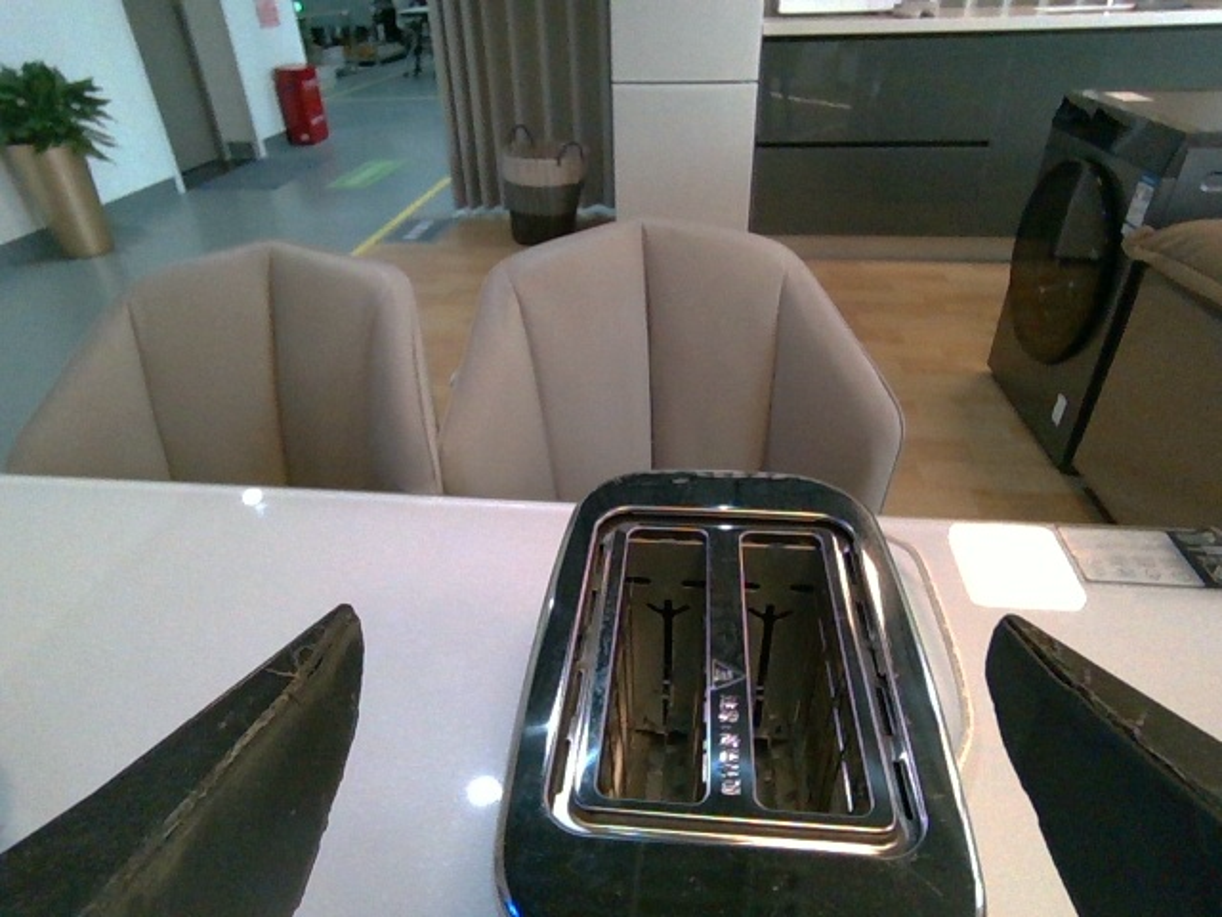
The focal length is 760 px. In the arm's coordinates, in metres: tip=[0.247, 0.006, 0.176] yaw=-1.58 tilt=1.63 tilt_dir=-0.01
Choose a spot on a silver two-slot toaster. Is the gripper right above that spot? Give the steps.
Silver two-slot toaster: at (736, 698)
Where the gripper would land: below the picture
Gap right in the picture ≈ 0.033 m
Gap up in the picture ≈ 0.130 m
Picture right, in the arm's axes = (cos(yaw), sin(yaw)) = (cos(-1.58), sin(-1.58)) = (-0.009, -1.000)
Picture up, in the arm's axes = (-sin(yaw), cos(yaw)) = (1.000, -0.009)
Move = gap right * picture right + gap up * picture up = 0.033 * (-0.009, -1.000) + 0.130 * (1.000, -0.009) = (0.130, -0.034) m
Target = tip + move = (0.247, 0.006) + (0.130, -0.034) = (0.377, -0.028) m
Distance to move = sqrt(0.130^2 + (-0.034)^2) = 0.134 m
Lined up (within 0.02 m)? 0.134 >= 0.02, so no
